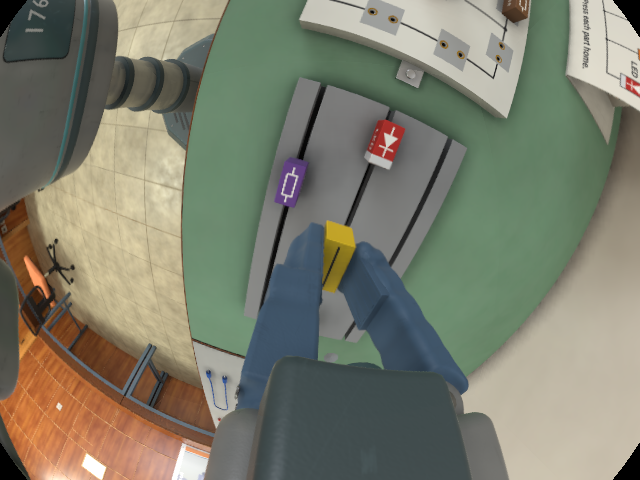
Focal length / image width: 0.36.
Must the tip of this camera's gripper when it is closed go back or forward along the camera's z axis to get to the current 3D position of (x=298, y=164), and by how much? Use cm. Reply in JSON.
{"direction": "forward", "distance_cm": 2.1}

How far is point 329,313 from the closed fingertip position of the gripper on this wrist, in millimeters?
158

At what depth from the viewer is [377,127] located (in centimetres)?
16.7

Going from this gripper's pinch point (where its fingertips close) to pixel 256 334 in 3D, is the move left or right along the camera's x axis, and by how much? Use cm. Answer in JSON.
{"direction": "left", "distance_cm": 1.7}

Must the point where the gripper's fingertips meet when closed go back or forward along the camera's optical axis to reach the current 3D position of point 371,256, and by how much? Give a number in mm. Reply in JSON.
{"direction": "back", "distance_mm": 25}

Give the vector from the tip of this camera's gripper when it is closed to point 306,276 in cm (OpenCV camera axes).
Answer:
(-0.4, 1.0, -6.0)

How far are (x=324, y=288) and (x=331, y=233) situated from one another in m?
0.036

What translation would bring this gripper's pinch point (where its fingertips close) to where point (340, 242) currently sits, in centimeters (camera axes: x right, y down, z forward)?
(1.2, -0.3, -2.5)

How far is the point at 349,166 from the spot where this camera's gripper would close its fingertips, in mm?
86

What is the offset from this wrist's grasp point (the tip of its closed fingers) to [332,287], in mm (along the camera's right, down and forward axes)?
(9, 25, -11)

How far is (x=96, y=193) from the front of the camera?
1.031 metres

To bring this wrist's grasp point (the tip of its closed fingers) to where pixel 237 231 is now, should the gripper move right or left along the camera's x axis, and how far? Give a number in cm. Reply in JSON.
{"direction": "left", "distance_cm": 9.4}

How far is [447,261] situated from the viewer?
26.1cm

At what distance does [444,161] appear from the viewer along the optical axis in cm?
18.5

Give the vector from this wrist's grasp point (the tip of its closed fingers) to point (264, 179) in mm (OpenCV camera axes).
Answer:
(-55, -66, 71)

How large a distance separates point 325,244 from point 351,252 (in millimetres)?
15

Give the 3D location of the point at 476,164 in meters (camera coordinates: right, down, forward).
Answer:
(0.172, -0.083, 0.201)

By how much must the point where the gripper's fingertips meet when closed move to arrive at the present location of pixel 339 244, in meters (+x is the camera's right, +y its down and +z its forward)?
(0.012, -0.002, -0.025)

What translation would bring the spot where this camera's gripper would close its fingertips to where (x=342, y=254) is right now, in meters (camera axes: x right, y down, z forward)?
(0.014, 0.004, -0.022)
